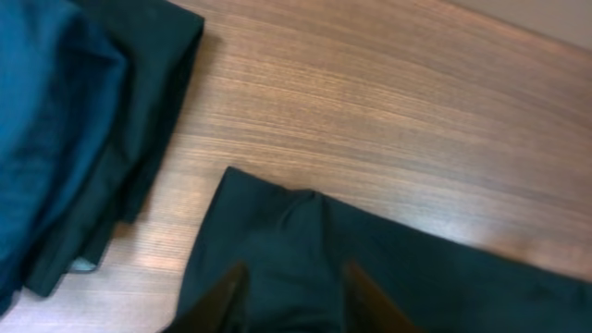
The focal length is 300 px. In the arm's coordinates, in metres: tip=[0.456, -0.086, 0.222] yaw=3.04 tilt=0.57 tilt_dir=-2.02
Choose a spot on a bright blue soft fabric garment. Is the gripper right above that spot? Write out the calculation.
Bright blue soft fabric garment: at (62, 64)
Spot straight below the gripper: (248, 215)
Error right in the picture: about -0.135 m
Error up in the picture: about 0.110 m
Picture right, in the arm's axes = (cos(yaw), sin(yaw)) = (cos(3.04), sin(3.04)) = (-0.995, 0.101)
Picture up, in the arm's axes = (-sin(yaw), cos(yaw)) = (-0.101, -0.995)
Move = error right * picture right + error up * picture up = -0.135 * (-0.995, 0.101) + 0.110 * (-0.101, -0.995) = (0.123, -0.123) m
New position = tip + move = (0.456, -0.086) + (0.123, -0.123) = (0.579, -0.209) m
Length of the move = sqrt(0.123^2 + (-0.123)^2) = 0.174 m
Lined up (within 0.02 m)? 0.174 >= 0.02, so no
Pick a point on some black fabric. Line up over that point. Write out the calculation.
Black fabric: at (290, 231)
Spot straight below the gripper: (248, 215)
Error right in the picture: about 0.043 m
Error up in the picture: about -0.016 m
Picture right, in the arm's axes = (cos(yaw), sin(yaw)) = (cos(3.04), sin(3.04)) = (-0.995, 0.101)
Picture up, in the arm's axes = (-sin(yaw), cos(yaw)) = (-0.101, -0.995)
Move = error right * picture right + error up * picture up = 0.043 * (-0.995, 0.101) + (-0.016) * (-0.101, -0.995) = (-0.041, 0.020) m
New position = tip + move = (0.456, -0.086) + (-0.041, 0.020) = (0.415, -0.066) m
Length of the move = sqrt((-0.041)^2 + 0.020^2) = 0.046 m
Lined up already (within 0.02 m)? 0.046 >= 0.02, so no
